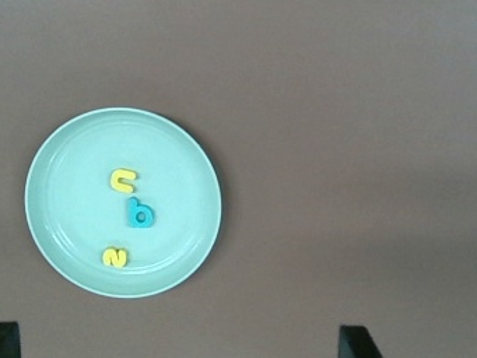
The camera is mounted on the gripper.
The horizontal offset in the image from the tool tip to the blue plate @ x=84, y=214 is 128 mm to the left.
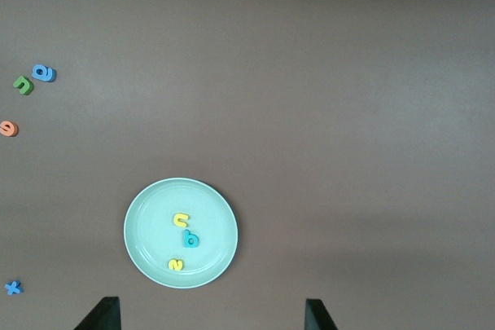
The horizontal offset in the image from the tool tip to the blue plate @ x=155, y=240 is 131 mm to the left.
